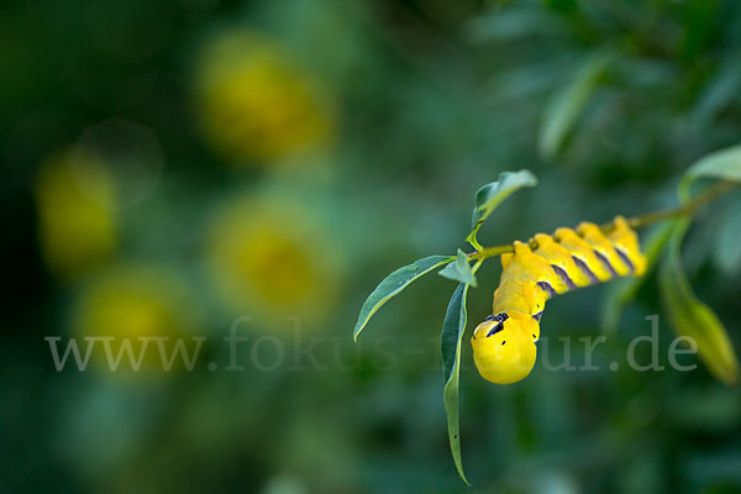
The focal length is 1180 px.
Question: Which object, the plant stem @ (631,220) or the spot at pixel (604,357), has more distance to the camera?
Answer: spot at pixel (604,357)

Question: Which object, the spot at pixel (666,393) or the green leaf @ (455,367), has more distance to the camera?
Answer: spot at pixel (666,393)

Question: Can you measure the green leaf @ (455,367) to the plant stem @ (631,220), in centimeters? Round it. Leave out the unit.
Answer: 9

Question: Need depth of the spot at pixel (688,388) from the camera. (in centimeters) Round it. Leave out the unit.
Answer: 49

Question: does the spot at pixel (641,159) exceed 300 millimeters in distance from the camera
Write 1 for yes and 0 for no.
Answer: 1

